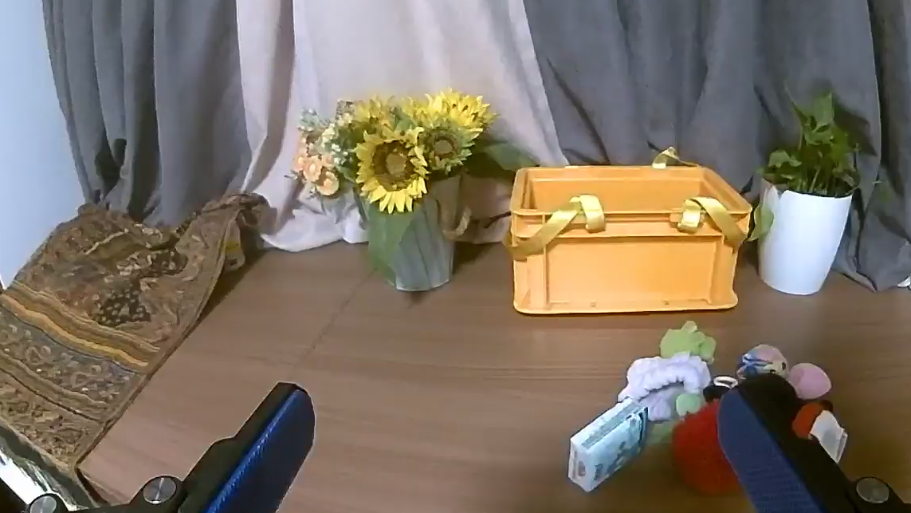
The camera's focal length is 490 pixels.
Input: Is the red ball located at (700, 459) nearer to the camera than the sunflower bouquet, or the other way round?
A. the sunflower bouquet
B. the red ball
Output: B. the red ball
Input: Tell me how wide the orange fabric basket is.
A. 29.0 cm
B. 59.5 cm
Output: A. 29.0 cm
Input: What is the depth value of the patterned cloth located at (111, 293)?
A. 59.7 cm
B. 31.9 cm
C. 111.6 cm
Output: A. 59.7 cm
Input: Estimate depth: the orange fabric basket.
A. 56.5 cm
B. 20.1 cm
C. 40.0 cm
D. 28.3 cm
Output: A. 56.5 cm
